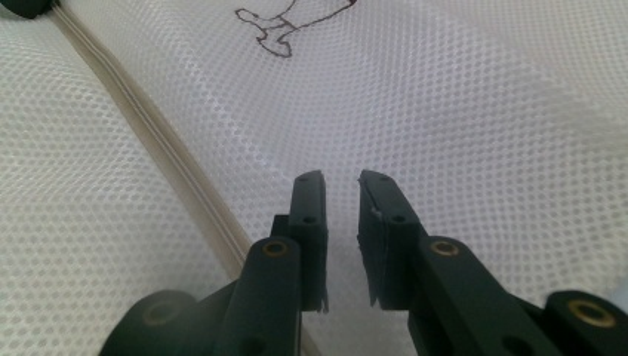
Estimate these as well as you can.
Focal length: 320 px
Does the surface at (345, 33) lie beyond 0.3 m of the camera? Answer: no
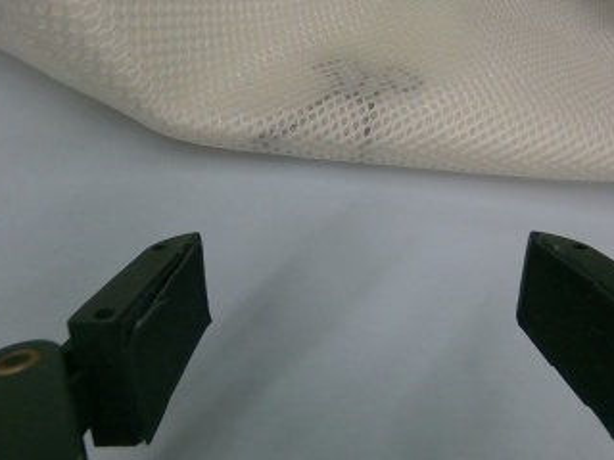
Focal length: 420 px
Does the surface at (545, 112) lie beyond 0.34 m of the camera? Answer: no
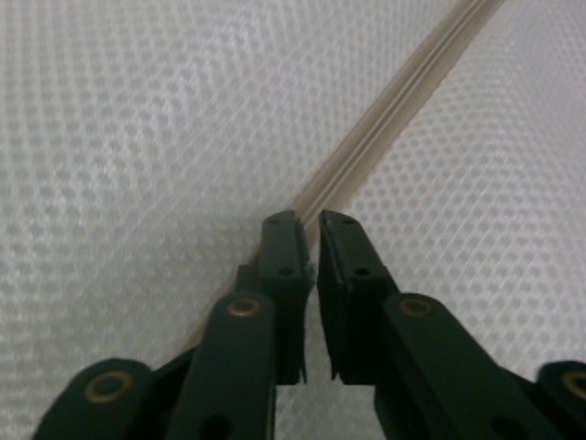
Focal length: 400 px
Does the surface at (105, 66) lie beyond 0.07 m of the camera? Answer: yes
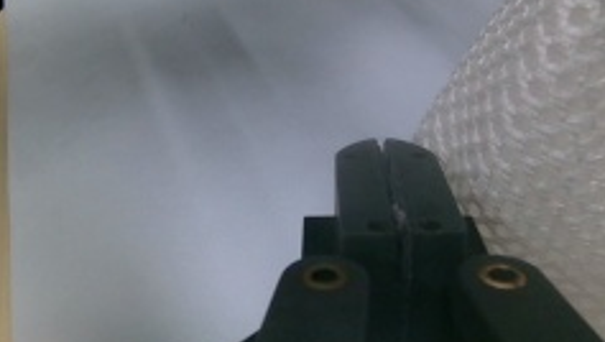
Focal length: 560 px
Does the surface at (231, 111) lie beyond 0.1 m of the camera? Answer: yes
